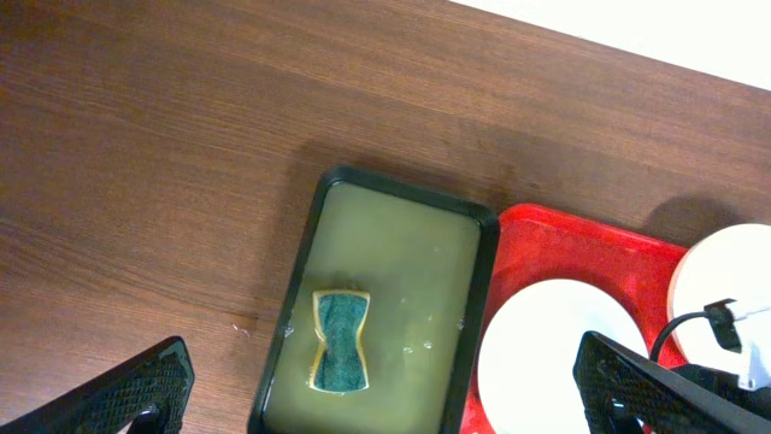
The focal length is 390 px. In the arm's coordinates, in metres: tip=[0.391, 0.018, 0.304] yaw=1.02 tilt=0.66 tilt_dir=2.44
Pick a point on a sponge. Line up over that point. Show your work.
Sponge: at (341, 305)
Spot straight below the gripper: (351, 311)
Error right in the image ≈ -0.009 m
Error up in the image ≈ 0.006 m
Image right, in the arm's axes = (cos(yaw), sin(yaw)) = (cos(1.02), sin(1.02)) = (0.523, 0.852)
Image up, in the arm's axes = (-sin(yaw), cos(yaw)) = (-0.852, 0.523)
Move = error right × image right + error up × image up = -0.009 × (0.523, 0.852) + 0.006 × (-0.852, 0.523) = (-0.010, -0.005) m
New position = tip + move = (0.391, 0.018) + (-0.010, -0.005) = (0.381, 0.013) m
Distance to move = √((-0.010)² + (-0.005)²) = 0.011 m
Lined up already (within 0.02 m)? 0.011 < 0.02, so yes
